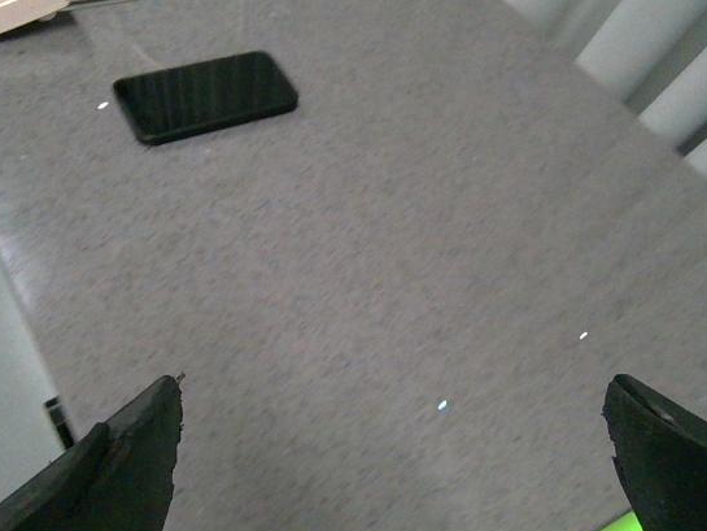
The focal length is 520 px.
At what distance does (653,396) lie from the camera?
0.307ft

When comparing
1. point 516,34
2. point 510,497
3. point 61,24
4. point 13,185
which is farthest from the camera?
point 516,34

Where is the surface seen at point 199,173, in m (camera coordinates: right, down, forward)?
(-0.121, -0.072, 0.404)

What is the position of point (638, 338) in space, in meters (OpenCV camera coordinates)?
(0.237, 0.060, 0.432)

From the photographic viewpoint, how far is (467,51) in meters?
0.59

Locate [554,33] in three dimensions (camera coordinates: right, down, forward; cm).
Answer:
(26.5, -30.6, 69.2)

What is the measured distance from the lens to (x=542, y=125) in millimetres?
557

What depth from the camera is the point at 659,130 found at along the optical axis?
61.9 centimetres

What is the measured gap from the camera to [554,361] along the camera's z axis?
39.4 centimetres

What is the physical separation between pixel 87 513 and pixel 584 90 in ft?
2.21

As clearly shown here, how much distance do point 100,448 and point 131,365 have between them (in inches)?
9.94

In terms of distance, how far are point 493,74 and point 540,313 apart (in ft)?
0.99

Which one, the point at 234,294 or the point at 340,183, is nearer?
the point at 234,294

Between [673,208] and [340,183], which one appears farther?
[673,208]

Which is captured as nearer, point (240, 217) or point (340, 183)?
point (240, 217)

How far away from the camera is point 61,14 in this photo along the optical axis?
18.56 inches

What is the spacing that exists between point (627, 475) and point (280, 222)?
12.83 inches

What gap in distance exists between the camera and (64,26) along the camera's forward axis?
46.3 cm

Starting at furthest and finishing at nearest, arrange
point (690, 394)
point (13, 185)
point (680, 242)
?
point (680, 242) → point (690, 394) → point (13, 185)

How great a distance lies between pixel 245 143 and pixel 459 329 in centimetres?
23.0

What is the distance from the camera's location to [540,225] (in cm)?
47.1

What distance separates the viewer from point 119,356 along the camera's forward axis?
30.8 cm

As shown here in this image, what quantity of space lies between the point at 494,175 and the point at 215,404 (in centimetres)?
32.7
